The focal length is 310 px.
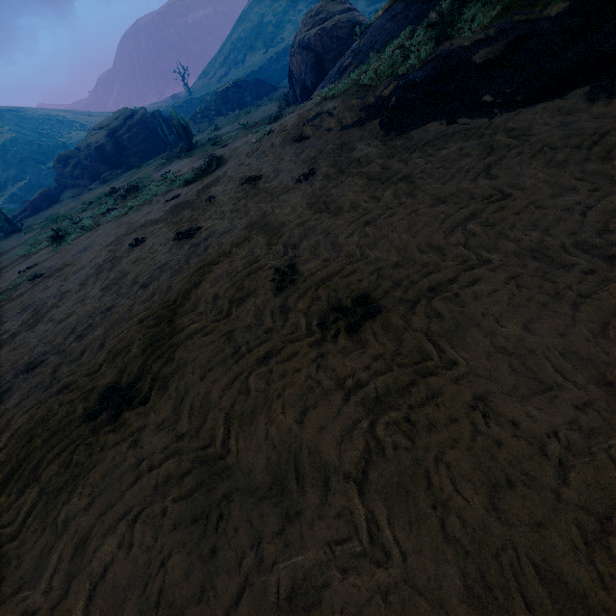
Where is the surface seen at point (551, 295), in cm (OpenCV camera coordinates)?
(209, -11, 265)

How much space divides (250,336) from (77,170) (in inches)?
1575

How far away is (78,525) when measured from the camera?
2.53 m

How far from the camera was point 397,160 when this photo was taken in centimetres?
615

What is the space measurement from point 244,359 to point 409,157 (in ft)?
16.9

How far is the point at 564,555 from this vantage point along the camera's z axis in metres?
1.48

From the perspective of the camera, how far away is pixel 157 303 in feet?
17.3

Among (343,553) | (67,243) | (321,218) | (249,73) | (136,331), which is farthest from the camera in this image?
(249,73)

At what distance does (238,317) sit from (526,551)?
3421 millimetres

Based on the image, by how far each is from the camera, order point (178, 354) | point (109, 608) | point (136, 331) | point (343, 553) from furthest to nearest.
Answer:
1. point (136, 331)
2. point (178, 354)
3. point (109, 608)
4. point (343, 553)

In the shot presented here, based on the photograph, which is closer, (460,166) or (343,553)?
(343,553)

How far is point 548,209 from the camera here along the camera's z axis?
3477 millimetres

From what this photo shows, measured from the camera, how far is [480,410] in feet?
7.00

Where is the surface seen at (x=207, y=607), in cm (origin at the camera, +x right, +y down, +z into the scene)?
(-60, 178, 182)

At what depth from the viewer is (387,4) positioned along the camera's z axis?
12.2m

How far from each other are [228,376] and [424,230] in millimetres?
3056

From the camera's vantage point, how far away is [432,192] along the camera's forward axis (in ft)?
15.4

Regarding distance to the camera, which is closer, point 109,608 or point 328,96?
point 109,608

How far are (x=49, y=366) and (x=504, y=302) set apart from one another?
20.7 ft

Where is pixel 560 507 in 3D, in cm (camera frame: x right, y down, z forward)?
(133, 105, 163)

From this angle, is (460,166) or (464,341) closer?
(464,341)

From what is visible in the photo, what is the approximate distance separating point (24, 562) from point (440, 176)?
21.5 ft

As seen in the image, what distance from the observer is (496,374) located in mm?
2275
